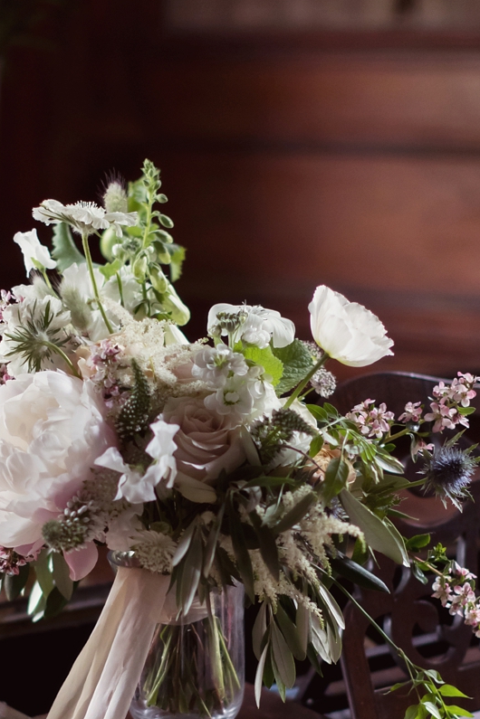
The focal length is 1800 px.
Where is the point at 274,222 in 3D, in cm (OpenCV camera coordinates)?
(7, -29, 391)

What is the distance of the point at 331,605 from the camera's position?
4.86 ft

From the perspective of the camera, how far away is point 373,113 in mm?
3687

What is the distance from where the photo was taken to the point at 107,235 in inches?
63.1

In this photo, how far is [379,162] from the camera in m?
3.71

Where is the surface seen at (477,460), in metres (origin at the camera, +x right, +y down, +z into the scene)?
(0.21, 0.09, 1.57)

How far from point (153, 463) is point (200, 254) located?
8.89 ft

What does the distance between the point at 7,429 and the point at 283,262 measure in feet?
8.26

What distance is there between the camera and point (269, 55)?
152 inches

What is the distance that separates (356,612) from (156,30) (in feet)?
8.61

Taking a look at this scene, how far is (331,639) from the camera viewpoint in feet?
4.91

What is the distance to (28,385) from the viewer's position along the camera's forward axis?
56.2 inches

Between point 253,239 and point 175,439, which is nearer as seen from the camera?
point 175,439

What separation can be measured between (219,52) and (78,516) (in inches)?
104

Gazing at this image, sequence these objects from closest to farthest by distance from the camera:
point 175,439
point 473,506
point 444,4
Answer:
point 175,439 < point 473,506 < point 444,4

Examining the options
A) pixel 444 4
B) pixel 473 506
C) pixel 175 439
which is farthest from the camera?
pixel 444 4

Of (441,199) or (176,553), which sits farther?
(441,199)

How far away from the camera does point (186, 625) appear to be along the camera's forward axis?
1510 millimetres

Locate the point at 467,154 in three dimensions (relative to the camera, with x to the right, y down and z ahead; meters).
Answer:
(0.44, -0.40, 3.55)

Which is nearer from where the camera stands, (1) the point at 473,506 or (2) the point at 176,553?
(2) the point at 176,553

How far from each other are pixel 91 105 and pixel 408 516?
8.83 ft

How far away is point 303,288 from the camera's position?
3876mm

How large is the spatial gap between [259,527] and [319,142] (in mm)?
2449
